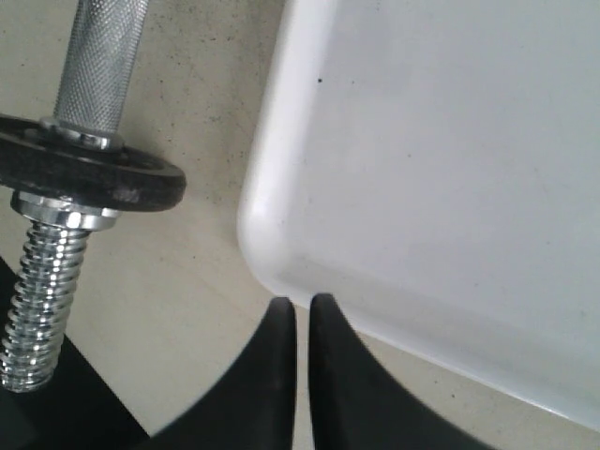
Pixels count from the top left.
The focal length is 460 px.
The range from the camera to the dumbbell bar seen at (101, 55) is 17.6 centimetres.
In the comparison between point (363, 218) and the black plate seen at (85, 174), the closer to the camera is the black plate seen at (85, 174).
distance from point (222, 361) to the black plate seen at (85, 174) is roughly 11.1 centimetres
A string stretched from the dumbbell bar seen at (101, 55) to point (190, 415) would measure 15.1 centimetres.
